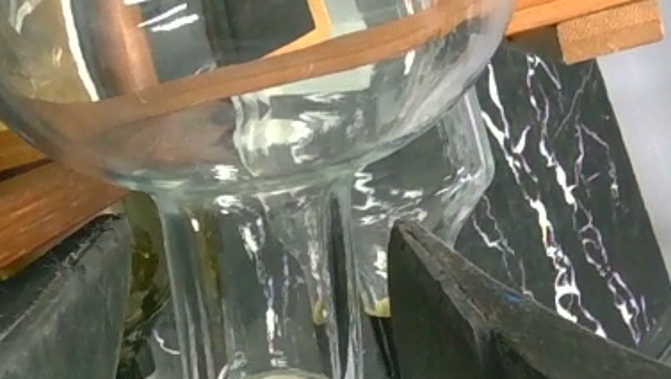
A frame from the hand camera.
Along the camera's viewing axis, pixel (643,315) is 603 mm out.
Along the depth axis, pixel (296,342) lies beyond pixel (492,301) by 23 mm.
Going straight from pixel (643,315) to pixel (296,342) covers 537 mm.
